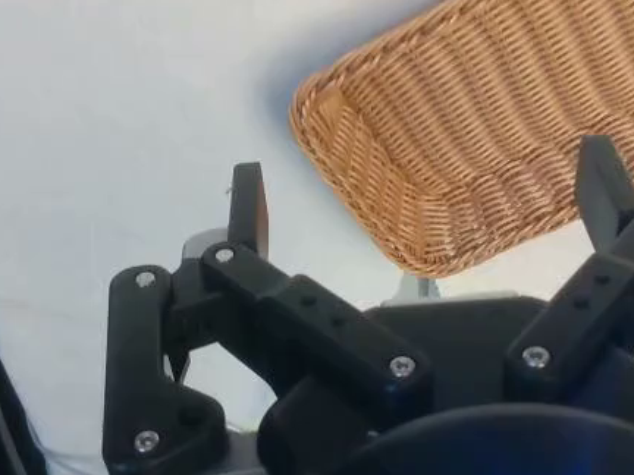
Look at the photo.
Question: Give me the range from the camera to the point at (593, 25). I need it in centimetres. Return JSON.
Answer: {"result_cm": 57.6}

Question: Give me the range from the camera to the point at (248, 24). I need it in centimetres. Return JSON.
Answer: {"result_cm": 58.5}

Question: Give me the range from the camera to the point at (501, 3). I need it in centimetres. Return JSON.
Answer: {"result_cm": 56.5}

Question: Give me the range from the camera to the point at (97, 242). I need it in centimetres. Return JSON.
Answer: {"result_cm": 71.0}

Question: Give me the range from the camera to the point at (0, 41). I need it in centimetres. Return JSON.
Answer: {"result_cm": 59.2}

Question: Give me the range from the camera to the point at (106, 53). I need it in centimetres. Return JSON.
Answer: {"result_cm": 59.8}

